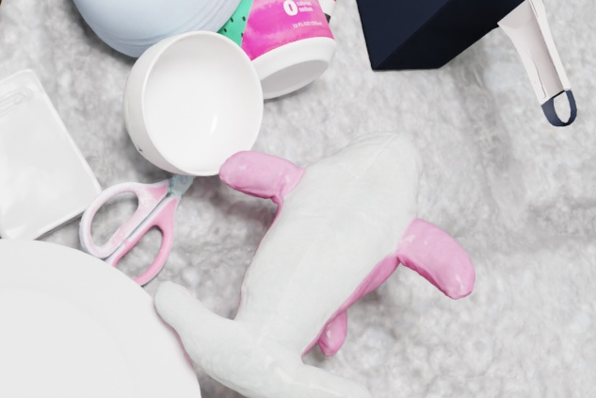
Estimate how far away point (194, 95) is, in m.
0.60
